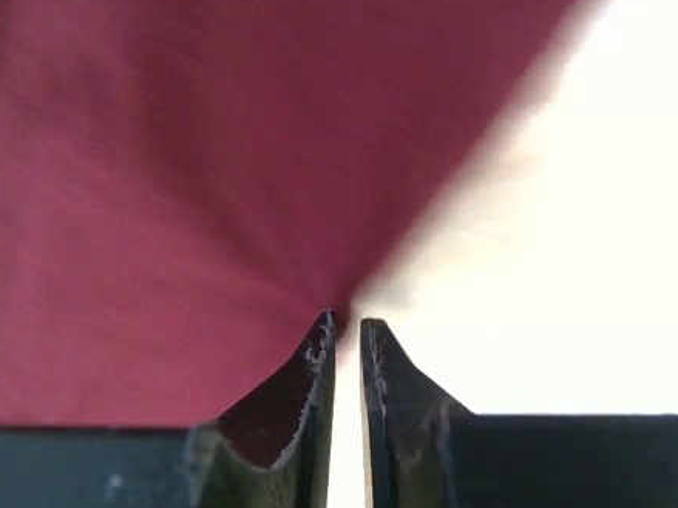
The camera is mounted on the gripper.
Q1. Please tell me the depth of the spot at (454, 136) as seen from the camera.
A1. It's about 12.3 cm away.

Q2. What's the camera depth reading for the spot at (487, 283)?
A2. Somewhere near 14.9 cm.

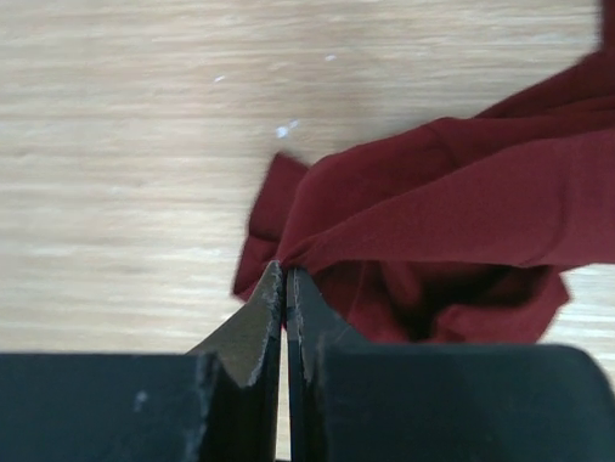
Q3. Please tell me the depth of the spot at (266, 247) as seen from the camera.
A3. It's about 35.1 cm away.

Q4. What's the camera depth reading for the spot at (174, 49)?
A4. Somewhere near 34.3 cm.

